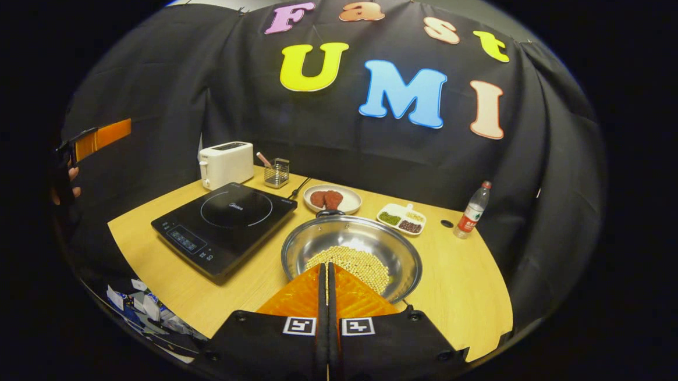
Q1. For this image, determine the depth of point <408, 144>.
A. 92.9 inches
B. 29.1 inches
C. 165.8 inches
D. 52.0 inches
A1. B

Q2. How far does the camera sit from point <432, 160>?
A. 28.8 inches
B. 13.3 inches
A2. A

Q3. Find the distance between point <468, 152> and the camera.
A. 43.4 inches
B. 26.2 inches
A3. B

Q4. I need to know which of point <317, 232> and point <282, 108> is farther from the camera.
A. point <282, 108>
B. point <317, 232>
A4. A

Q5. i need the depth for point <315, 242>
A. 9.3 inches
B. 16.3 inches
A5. B

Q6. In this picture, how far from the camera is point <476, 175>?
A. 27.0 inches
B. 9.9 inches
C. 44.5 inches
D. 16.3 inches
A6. A

